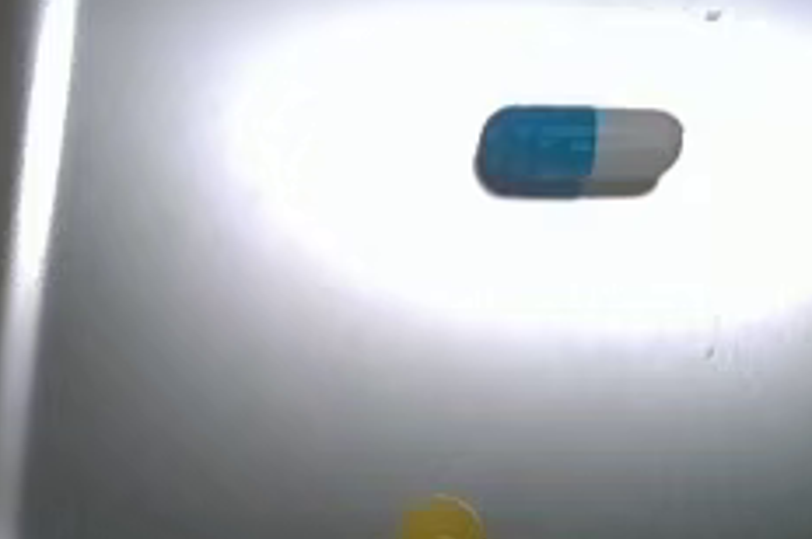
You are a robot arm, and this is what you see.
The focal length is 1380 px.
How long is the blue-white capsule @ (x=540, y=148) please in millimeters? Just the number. 22
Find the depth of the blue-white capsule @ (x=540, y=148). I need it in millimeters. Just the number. 144
